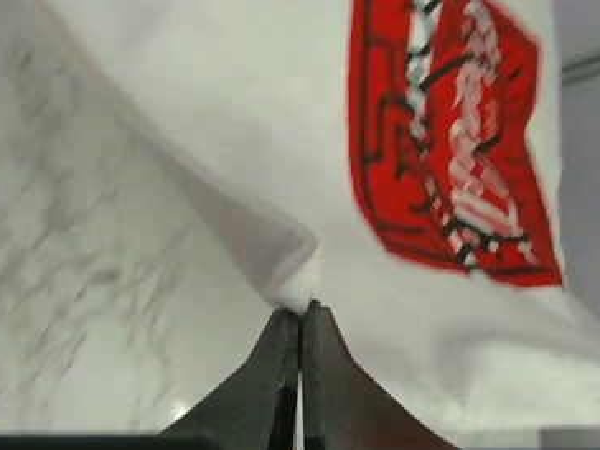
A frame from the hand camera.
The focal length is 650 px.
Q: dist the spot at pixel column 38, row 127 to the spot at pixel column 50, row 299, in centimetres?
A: 11.1 centimetres.
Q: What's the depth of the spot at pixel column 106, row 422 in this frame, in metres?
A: 0.423 metres.
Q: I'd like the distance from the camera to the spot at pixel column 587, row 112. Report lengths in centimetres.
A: 94.2 centimetres.
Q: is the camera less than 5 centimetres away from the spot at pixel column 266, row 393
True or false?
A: False.
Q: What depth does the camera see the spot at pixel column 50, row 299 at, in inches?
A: 16.1 inches.
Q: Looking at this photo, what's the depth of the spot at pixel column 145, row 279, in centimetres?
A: 45.8 centimetres.
